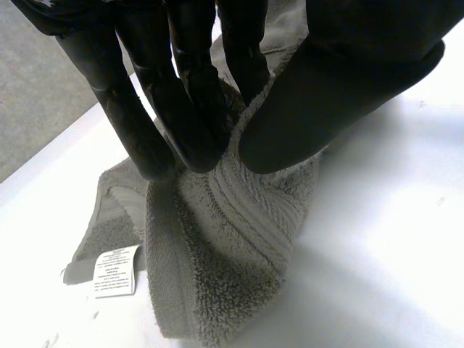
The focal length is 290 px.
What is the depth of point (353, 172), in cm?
20.7
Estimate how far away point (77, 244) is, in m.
0.310
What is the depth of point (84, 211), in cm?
35.5
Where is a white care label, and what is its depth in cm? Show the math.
Pixel: (113, 273)
Edges: (116, 250), (116, 295)
Size in pixels = 295 - 250 = 45 px
Real size ~ 3.8 cm
Depth = focal length * real size / size in pixels = 290 * 3.8 / 45 = 24.5 cm
